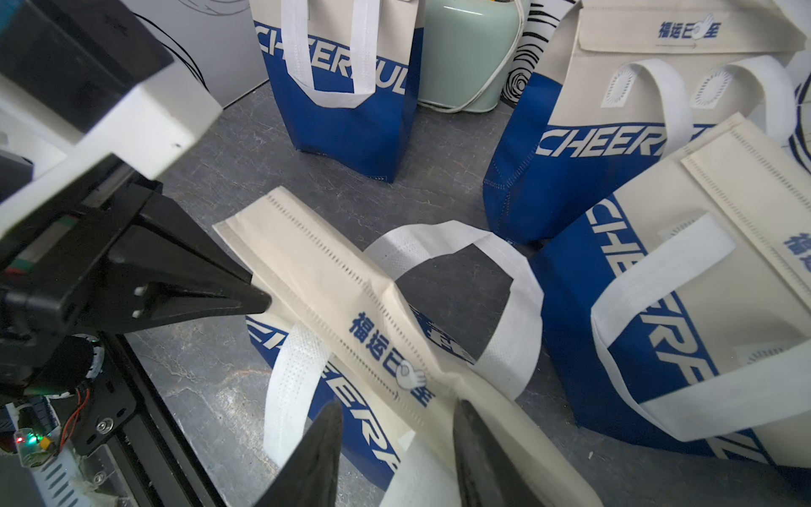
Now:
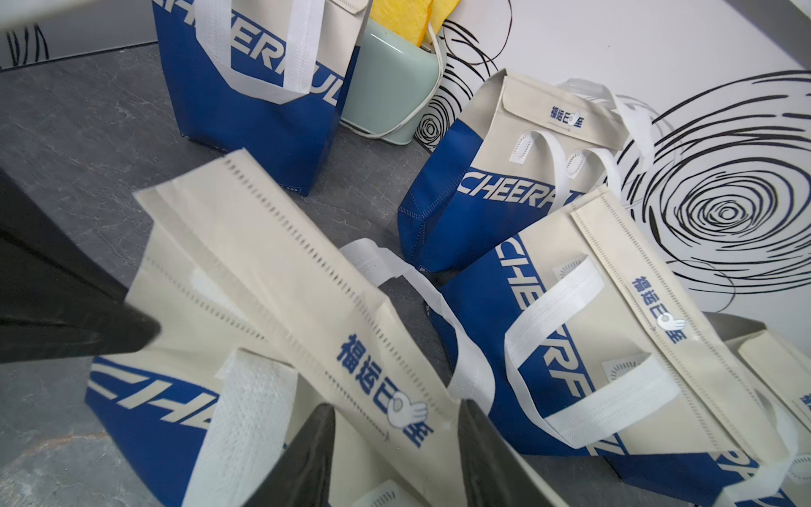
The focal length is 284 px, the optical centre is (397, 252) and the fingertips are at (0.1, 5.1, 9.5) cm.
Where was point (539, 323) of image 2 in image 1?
[629, 296]
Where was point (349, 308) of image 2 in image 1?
[358, 292]
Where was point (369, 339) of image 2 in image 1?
[377, 317]
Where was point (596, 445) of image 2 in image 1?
[723, 446]
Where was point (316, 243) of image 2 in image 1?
[331, 245]
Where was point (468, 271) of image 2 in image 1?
[557, 241]
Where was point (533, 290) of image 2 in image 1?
[633, 258]
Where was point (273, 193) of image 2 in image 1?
[299, 213]
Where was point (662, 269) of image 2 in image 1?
out of view
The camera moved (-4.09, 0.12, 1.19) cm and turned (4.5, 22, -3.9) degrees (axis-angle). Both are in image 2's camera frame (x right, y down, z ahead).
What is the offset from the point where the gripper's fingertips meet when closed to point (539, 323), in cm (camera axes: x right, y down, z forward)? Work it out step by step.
Same point in image 1: (629, 296)
Lens distortion: small
With the camera's turn undone = (629, 296) rotated by (-4.5, -22, 3.9) degrees = (484, 318)
Disparity in x = 484 − 539 = -55 px
Pixels from centre = 484 − 397 = 87 px
Depth = (focal length × move right − pixels from centre × move ahead) / disparity = (284 × (-4.09) − 87 × 1.19) / (-55) = (-1161.56 − 103.53) / (-55) = -1265.09 / (-55) = 23.0 cm
Right of the camera ≈ 11.6 cm
Down from the camera ≈ 5.3 cm
Offset = (right, down, depth) − fingertips = (11.6, 5.3, 23.0) − (0.1, 5.1, 9.5) = (11.5, 0.2, 13.5) cm
Between the fingers? no
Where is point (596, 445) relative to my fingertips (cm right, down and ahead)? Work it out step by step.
Same point in image 1: (723, 446)
Lens distortion: small
With the camera's turn undone = (723, 446) rotated by (-4.5, -22, 3.9) degrees = (540, 436)
Disparity in x = 540 − 596 = -56 px
Pixels from centre = 540 − 397 = 143 px
Depth = (focal length × move right − pixels from centre × move ahead) / disparity = (284 × (-4.09) − 143 × 1.19) / (-56) = (-1161.56 − 170.17) / (-56) = -1331.73 / (-56) = 23.8 cm
Right of the camera ≈ 16.8 cm
Down from the camera ≈ 15.2 cm
Offset = (right, down, depth) − fingertips = (16.8, 15.2, 23.8) − (0.1, 5.1, 9.5) = (16.7, 10.1, 14.3) cm
Between the fingers? no
